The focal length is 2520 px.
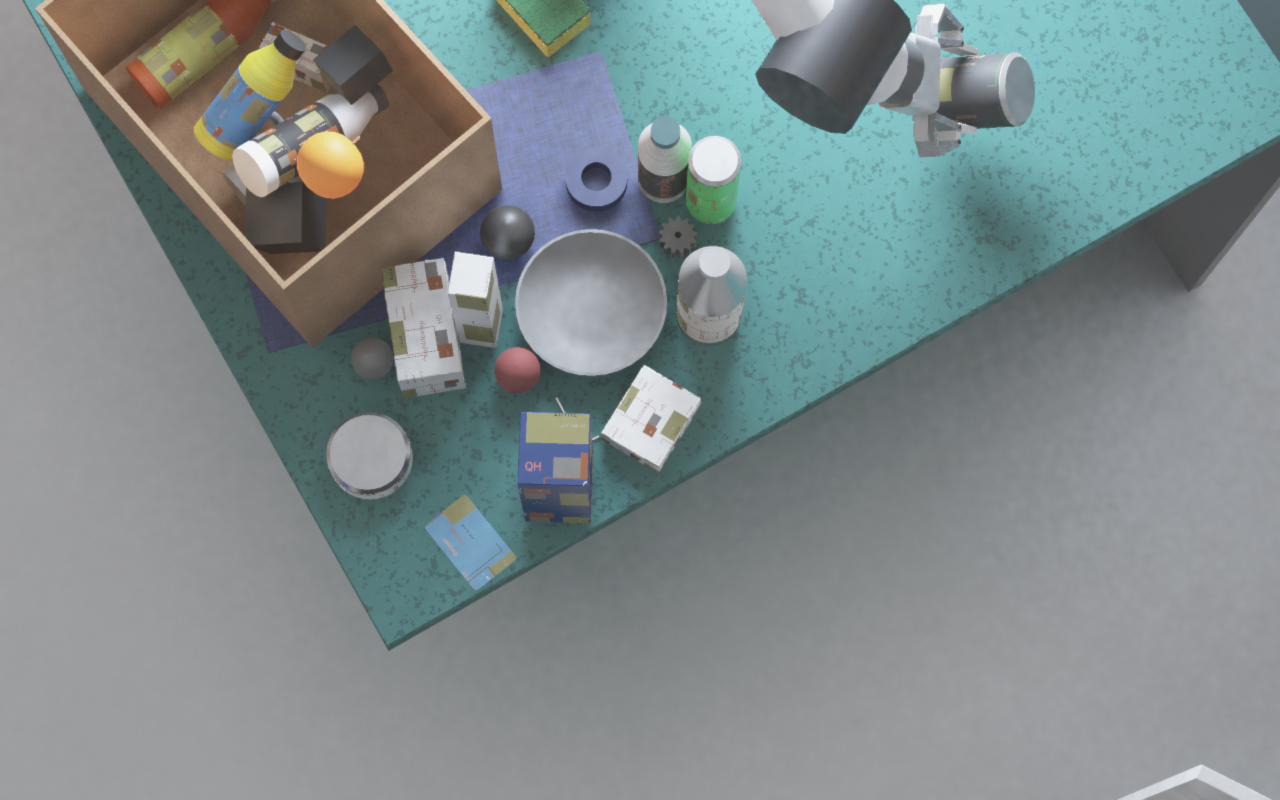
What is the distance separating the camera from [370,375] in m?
2.571

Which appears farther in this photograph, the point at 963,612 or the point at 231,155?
the point at 963,612

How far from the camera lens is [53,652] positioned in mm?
3189

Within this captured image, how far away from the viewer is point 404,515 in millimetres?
2567

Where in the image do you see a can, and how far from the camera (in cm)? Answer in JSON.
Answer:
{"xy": [987, 90], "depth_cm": 251.2}

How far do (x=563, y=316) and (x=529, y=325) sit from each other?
0.041 metres

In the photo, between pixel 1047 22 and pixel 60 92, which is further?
pixel 60 92

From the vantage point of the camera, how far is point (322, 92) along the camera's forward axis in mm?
2668

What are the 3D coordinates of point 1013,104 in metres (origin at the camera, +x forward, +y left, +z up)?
(2.520, -0.374, 0.296)

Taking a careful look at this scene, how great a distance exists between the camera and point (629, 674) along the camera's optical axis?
3.185m

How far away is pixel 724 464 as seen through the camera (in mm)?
3248

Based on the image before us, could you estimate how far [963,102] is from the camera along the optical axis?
253.1 cm

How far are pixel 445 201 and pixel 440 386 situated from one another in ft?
0.621

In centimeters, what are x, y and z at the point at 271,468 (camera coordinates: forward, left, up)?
(324.5, 47.5, -8.8)

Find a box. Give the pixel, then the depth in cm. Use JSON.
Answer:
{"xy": [555, 467], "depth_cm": 238.4}

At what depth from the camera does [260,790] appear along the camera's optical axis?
3.149 meters

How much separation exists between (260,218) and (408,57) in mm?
220

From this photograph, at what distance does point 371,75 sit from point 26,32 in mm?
1050

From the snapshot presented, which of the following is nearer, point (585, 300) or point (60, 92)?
point (585, 300)
